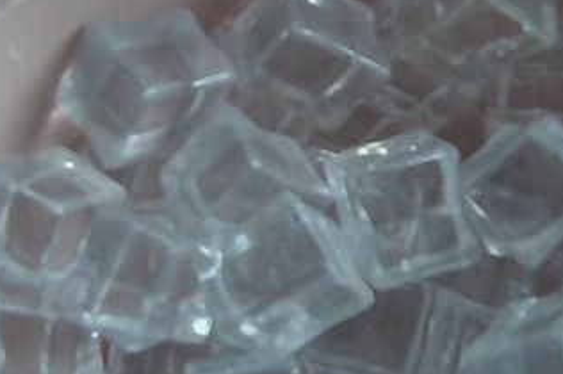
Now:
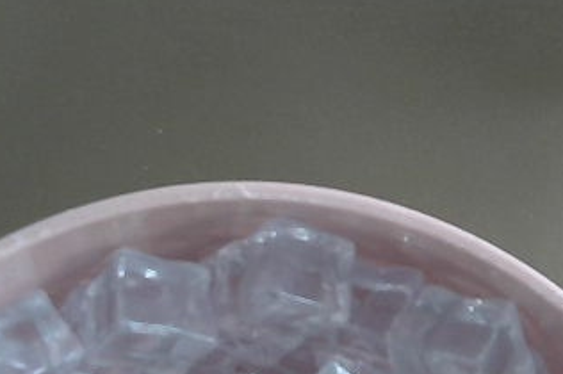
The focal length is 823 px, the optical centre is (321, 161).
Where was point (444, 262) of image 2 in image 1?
out of view
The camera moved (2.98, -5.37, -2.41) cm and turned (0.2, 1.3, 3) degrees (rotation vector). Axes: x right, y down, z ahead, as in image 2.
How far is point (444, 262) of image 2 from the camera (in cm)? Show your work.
In image 1: out of view, so can't triangulate
Estimated depth ≈ 17.0 cm
